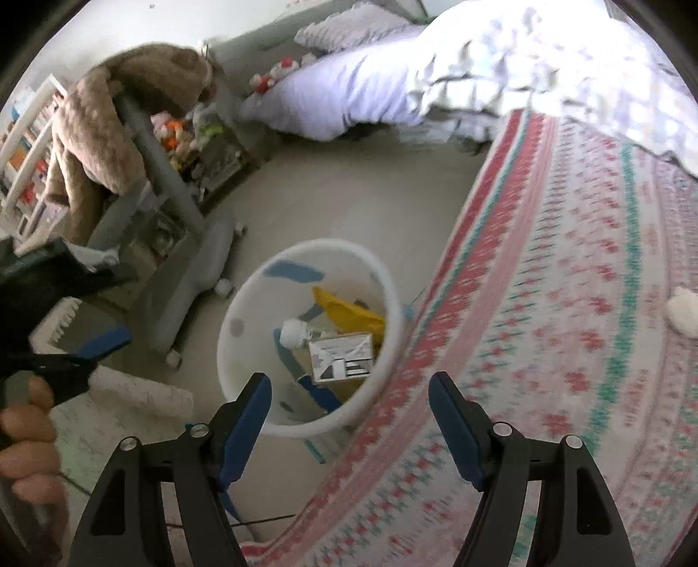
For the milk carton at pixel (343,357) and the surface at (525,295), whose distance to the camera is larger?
The milk carton at pixel (343,357)

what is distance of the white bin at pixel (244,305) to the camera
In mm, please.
Around 269 mm

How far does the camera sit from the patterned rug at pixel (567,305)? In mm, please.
Around 127 mm

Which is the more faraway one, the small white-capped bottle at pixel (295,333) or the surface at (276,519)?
The surface at (276,519)

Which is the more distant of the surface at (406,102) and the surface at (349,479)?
The surface at (406,102)

